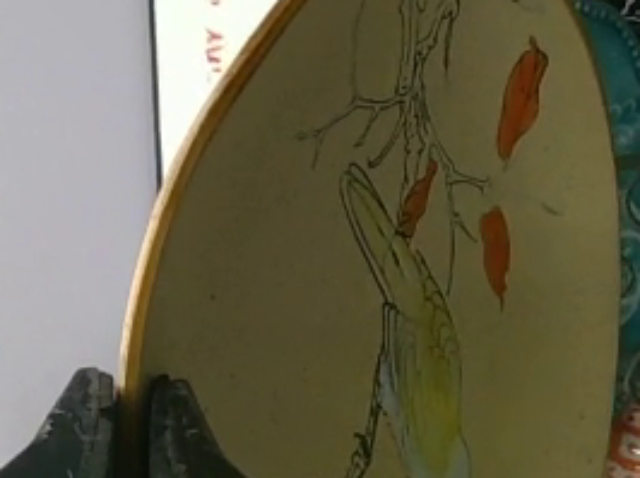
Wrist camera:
**What is the distance between the camera and point (434,426)?
A: 0.108 m
B: 0.786 m
C: 0.209 m
D: 0.406 m**
C

**Which of point (530,114) or point (131,226) is the shorter distance from the camera?
A: point (131,226)
B: point (530,114)**
B

**Is point (56,419) or is point (429,75) the farther one from the camera?
A: point (56,419)
B: point (429,75)**
B

